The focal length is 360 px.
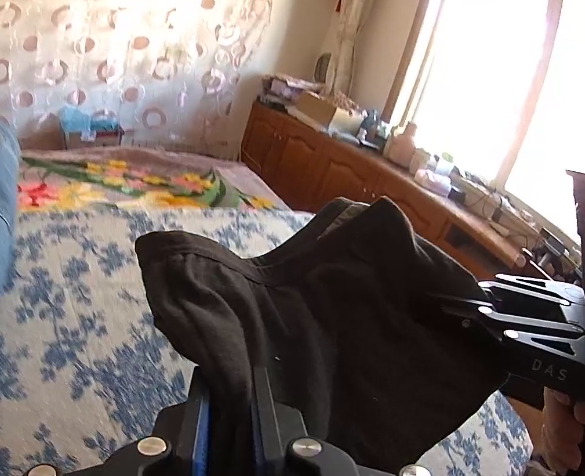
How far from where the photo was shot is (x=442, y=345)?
17.8 centimetres

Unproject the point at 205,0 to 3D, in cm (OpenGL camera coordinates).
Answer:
(-42.6, 141.3, -173.4)

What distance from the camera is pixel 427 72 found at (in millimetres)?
1889

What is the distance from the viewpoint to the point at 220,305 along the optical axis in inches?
4.89

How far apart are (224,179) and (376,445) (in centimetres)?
134.0

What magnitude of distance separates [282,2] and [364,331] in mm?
2434

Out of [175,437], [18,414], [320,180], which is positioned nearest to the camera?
[175,437]

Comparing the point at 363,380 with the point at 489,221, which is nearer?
the point at 363,380

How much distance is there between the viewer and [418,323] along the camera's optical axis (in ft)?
0.61

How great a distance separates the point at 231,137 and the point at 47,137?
116.8 centimetres

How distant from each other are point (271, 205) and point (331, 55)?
1.37 m

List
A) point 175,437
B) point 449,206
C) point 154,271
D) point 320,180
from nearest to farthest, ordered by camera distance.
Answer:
point 175,437, point 154,271, point 449,206, point 320,180

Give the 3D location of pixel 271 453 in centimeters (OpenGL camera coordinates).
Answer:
(-0.3, -4.7, -6.9)

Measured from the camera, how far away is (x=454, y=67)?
1.77 m

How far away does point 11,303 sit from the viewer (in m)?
0.22

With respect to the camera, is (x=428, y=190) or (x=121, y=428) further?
(x=428, y=190)

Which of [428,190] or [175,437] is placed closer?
[175,437]

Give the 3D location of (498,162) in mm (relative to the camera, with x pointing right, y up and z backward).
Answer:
(1092, 425, -1639)

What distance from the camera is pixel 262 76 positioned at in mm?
2220

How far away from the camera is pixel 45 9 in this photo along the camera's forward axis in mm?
1249

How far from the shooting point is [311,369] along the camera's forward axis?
5.75 inches

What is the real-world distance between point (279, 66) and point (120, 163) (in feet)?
4.90

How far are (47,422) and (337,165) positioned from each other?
69.53 inches
